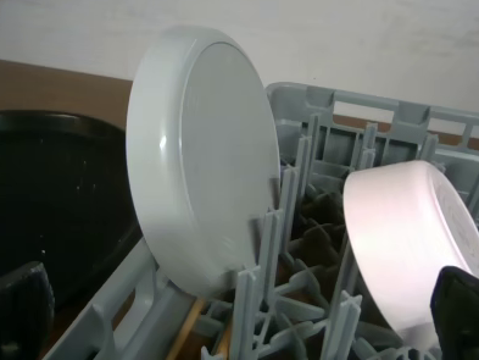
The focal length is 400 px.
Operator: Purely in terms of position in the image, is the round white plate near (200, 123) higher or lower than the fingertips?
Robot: higher
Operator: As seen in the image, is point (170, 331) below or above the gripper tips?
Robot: below
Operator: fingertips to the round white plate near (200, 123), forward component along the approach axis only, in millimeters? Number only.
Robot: 134
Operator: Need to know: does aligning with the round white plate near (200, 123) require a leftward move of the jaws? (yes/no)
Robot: yes
